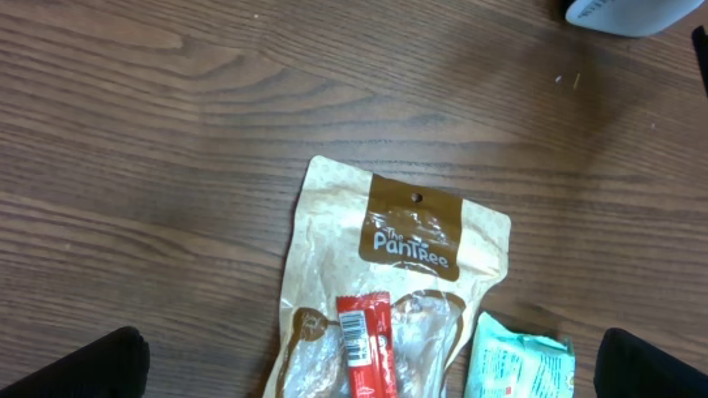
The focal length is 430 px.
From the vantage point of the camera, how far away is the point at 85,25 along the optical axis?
265mm

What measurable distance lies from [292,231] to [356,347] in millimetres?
85

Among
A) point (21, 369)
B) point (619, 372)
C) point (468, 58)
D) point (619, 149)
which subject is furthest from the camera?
point (619, 149)

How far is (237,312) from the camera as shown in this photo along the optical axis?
0.902 feet

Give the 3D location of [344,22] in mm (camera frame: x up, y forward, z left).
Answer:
(123, 297, 6)

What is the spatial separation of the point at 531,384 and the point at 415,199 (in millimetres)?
216

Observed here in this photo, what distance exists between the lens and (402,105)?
302 millimetres

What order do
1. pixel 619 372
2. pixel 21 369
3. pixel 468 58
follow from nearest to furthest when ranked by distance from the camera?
pixel 619 372, pixel 21 369, pixel 468 58

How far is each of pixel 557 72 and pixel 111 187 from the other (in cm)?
33.0

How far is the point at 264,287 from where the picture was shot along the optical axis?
0.279m

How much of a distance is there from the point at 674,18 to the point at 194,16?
34.7 centimetres

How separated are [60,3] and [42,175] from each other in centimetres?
10.6

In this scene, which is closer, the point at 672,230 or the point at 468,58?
the point at 468,58

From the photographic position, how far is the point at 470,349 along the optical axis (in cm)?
30.5

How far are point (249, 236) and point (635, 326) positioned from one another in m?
0.313

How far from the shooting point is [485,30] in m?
0.318

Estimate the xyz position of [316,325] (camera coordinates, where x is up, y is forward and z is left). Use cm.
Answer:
(-8.0, 26.8, 2.4)

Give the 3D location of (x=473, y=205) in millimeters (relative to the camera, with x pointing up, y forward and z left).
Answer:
(-5, 308, -88)

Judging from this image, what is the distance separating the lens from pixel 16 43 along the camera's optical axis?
257 mm

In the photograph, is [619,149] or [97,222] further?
[619,149]

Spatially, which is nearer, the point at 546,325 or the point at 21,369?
the point at 21,369

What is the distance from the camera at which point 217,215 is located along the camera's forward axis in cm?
27.5

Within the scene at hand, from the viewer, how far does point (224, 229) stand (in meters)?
0.276
